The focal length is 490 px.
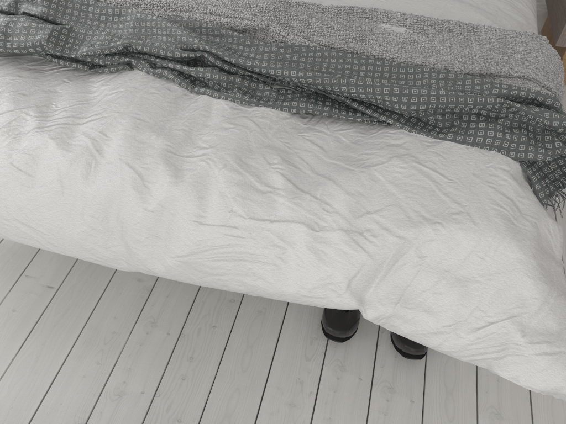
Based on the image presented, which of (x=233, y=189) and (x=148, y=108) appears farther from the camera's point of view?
(x=148, y=108)

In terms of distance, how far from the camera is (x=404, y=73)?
137 cm

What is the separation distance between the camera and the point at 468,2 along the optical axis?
173 centimetres

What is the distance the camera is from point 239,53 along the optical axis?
146 centimetres

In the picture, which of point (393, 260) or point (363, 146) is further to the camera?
point (363, 146)

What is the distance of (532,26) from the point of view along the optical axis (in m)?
1.78

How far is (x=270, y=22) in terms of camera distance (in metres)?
1.49

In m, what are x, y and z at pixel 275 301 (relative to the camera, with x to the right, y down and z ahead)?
(-0.02, 0.28, 1.54)

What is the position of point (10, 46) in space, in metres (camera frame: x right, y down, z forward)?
(-0.79, -0.48, 1.42)

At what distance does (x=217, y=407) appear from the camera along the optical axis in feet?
4.35

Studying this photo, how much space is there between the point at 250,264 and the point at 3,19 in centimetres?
107

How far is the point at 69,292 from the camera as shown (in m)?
1.55

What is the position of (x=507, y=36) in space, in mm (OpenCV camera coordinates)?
(688, -539, 1501)

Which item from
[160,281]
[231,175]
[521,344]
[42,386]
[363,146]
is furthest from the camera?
[160,281]

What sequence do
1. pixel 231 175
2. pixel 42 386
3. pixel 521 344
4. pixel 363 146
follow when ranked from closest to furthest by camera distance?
pixel 521 344, pixel 231 175, pixel 363 146, pixel 42 386

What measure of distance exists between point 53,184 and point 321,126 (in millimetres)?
700

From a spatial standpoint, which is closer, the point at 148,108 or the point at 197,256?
the point at 197,256

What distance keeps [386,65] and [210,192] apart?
0.63 meters

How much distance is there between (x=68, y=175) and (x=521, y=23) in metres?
1.58

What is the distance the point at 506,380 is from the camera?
1.39 m

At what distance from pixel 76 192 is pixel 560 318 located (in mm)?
1156

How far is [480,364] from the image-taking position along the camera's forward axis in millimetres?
1095

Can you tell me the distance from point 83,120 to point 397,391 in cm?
113
